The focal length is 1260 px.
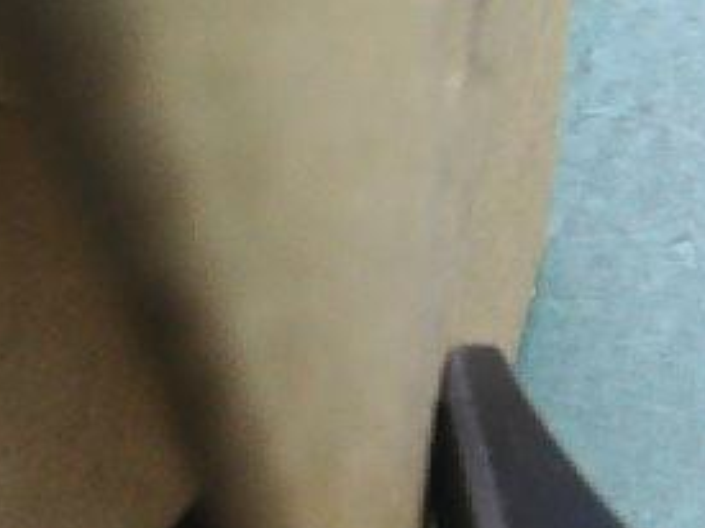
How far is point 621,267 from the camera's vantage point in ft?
0.685

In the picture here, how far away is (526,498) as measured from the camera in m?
0.091

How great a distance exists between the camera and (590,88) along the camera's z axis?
0.726 feet

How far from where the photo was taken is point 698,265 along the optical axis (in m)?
0.208

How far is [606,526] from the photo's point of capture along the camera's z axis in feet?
0.291

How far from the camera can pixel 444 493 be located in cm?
10.1

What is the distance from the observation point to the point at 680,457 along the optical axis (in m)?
0.197

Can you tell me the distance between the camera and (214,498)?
0.303ft
